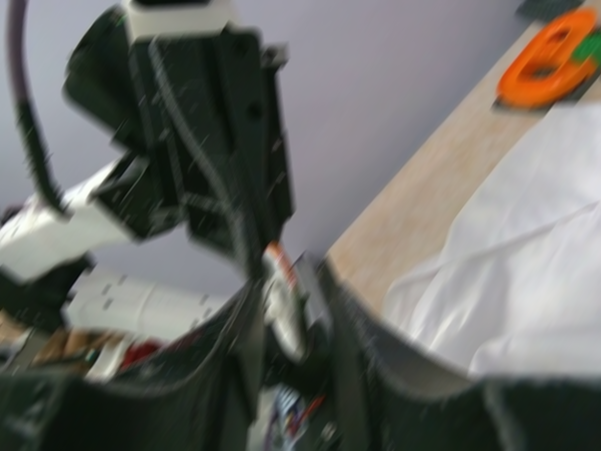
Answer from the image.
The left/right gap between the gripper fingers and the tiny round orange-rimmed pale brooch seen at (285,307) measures 4 mm to the left.
